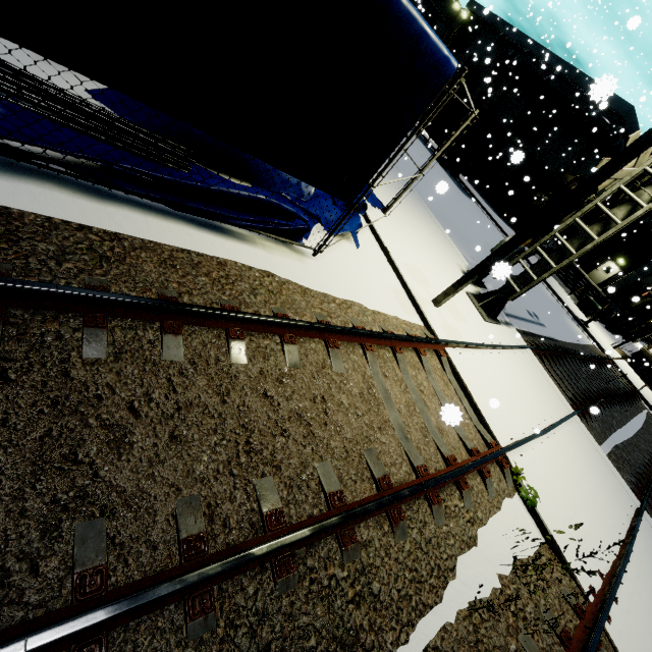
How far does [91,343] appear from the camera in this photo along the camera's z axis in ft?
8.37

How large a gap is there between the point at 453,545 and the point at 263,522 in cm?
252

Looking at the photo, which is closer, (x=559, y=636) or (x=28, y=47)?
(x=28, y=47)

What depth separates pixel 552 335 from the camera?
14.8 meters

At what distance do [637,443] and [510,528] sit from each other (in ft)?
39.8

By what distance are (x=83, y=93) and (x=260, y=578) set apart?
245 inches

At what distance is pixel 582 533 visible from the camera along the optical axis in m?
5.48

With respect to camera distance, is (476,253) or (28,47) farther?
(476,253)

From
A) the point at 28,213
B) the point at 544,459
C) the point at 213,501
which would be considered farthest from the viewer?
the point at 544,459

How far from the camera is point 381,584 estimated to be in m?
2.92

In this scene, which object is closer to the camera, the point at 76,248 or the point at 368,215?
the point at 76,248

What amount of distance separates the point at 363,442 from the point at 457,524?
1.61 m

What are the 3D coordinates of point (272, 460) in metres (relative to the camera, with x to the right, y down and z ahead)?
(-0.48, 1.22, 2.94)

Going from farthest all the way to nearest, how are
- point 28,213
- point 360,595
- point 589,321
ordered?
point 589,321, point 28,213, point 360,595

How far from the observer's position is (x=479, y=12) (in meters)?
32.8

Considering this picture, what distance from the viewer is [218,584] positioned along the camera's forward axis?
7.13 feet

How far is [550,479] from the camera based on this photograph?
5914 millimetres

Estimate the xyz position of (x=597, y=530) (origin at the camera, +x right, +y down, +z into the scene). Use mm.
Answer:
(4890, 3679, 5871)

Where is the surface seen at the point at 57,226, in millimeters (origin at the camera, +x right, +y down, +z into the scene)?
(-2543, -941, 3088)

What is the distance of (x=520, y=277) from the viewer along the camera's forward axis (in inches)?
344

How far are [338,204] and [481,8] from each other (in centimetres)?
4115

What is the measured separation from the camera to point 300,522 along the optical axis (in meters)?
2.71

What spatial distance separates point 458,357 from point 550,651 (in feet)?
13.9
